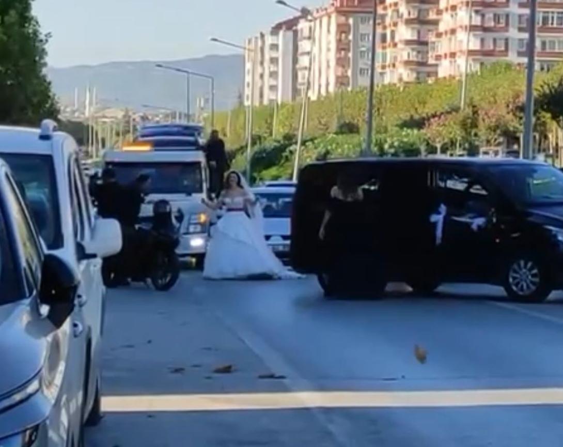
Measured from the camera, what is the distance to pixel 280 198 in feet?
115

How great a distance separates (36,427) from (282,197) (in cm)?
2968

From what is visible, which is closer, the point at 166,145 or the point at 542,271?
the point at 542,271

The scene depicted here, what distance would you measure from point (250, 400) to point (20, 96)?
3826cm

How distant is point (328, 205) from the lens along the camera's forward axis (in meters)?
23.5

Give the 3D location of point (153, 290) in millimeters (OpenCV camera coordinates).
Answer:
(-1908, 998, 25078)

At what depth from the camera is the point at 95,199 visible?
2689 cm

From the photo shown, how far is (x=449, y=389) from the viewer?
1287 centimetres

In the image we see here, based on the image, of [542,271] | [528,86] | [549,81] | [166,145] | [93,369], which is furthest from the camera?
[549,81]

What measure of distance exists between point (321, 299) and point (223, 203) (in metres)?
6.35

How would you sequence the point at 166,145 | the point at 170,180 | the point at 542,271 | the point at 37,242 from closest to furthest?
the point at 37,242, the point at 542,271, the point at 170,180, the point at 166,145

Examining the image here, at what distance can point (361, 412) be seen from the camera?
38.6 ft

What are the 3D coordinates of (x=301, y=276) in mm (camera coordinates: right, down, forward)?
(337, 901, 28578)

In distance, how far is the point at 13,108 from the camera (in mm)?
50031

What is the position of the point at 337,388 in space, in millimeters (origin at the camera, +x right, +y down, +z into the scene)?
(425, 1263, 12930)

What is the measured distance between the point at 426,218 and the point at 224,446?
12.9 metres

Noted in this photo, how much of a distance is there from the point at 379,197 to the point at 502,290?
2685mm

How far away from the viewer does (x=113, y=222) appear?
1034 centimetres

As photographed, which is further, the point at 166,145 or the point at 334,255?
the point at 166,145

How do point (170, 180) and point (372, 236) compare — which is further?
point (170, 180)

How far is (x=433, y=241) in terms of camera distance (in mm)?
22938

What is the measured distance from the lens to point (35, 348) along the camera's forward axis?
589 centimetres

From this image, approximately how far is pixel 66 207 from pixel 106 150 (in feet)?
90.6
